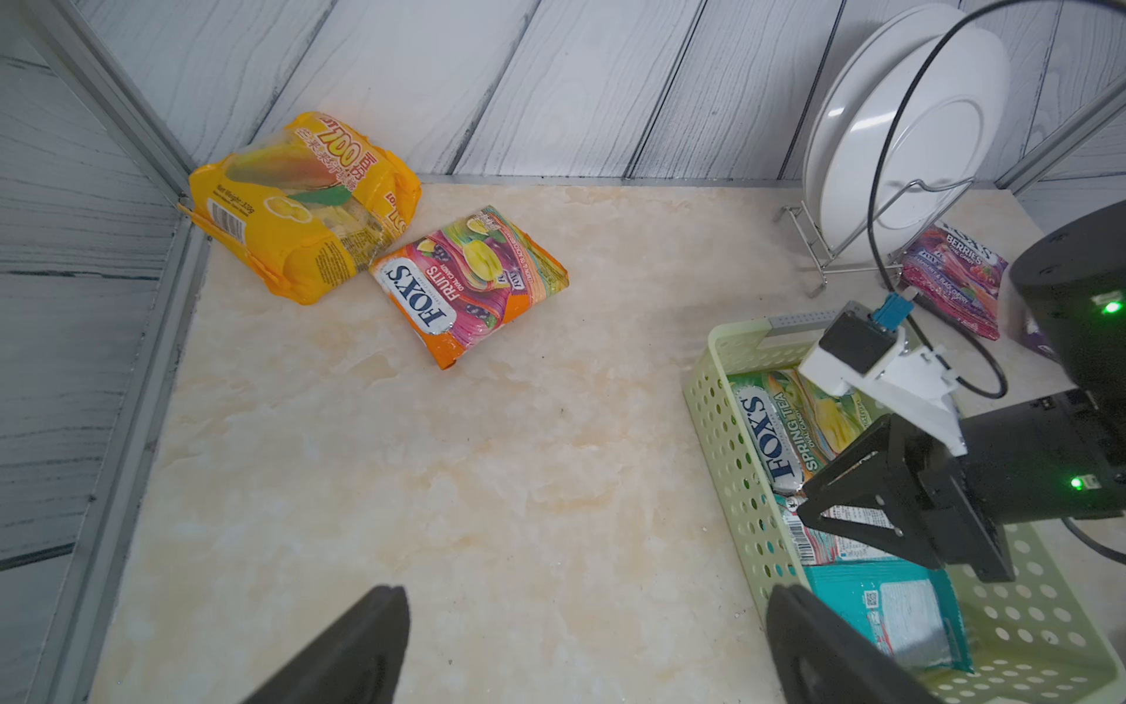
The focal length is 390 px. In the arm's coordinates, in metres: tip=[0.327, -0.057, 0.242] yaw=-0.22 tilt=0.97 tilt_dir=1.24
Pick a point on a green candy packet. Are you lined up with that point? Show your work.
Green candy packet: at (792, 426)
Spot straight below the gripper: (529, 599)
Offset right in the image ≈ 0.231 m
Offset up in the image ≈ 0.132 m
Image right, in the arm's axes = (cos(yaw), sin(yaw)) = (cos(-0.22), sin(-0.22)) = (0.976, -0.218)
Image up, in the arm's axes = (-sin(yaw), cos(yaw)) = (0.218, 0.976)
Move = offset right × image right + offset up × image up = 0.231 × (0.976, -0.218) + 0.132 × (0.218, 0.976) = (0.254, 0.078) m
New position = tip + move = (0.327, -0.057) + (0.254, 0.078) = (0.581, 0.021) m
Length of the move = √(0.254² + 0.078²) = 0.266 m
Lined up (within 0.02 m)? 0.266 ≥ 0.02, so no
